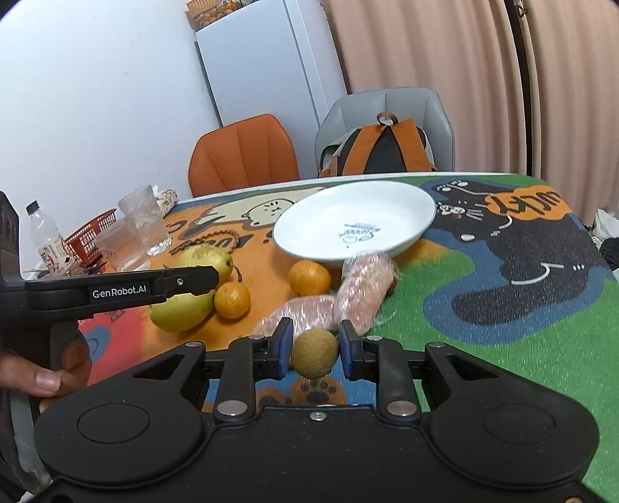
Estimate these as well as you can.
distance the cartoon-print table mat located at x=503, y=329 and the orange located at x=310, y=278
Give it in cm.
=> About 18.7 centimeters.
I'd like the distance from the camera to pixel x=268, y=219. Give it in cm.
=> About 51.0 centimeters.
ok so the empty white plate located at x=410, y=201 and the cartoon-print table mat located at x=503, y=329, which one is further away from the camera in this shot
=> The empty white plate.
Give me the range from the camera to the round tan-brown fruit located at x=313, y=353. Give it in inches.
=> About 4.6 inches.
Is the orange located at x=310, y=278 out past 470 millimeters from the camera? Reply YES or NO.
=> NO.
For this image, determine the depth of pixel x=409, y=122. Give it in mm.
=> About 765 millimeters.
